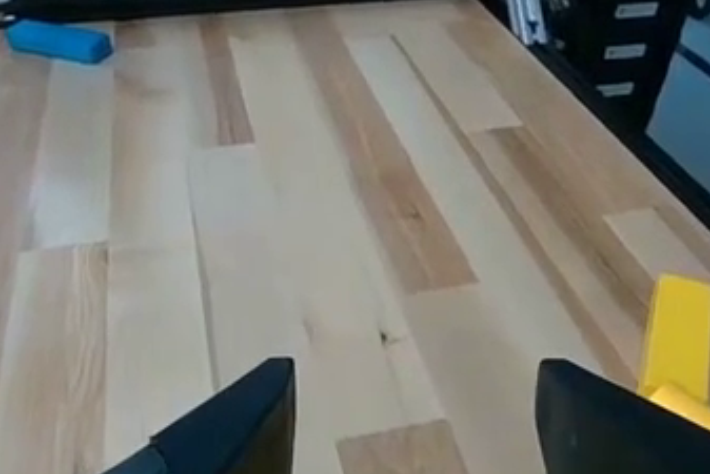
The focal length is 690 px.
The yellow block at 679,329 is positioned to the gripper's right.
The forward offset of the yellow block at 679,329 from the gripper's fingertips along the tool axis is 17 cm.
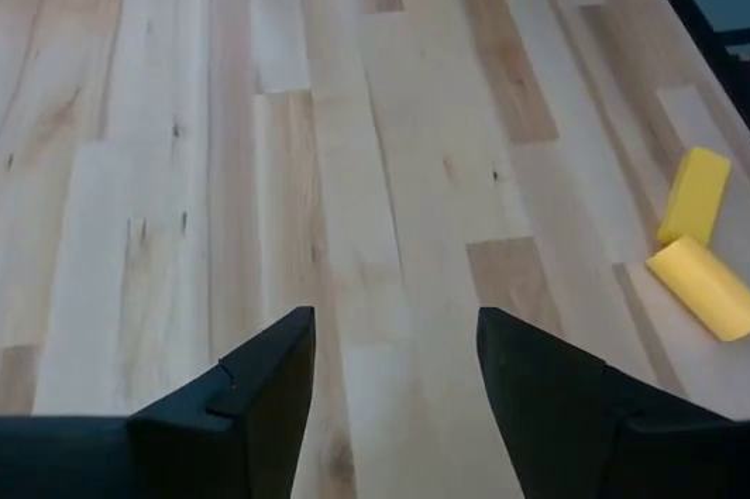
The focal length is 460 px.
The yellow block at 692,272 is positioned to the gripper's right.
The forward offset of the yellow block at 692,272 from the gripper's fingertips along the tool axis is 14 cm.
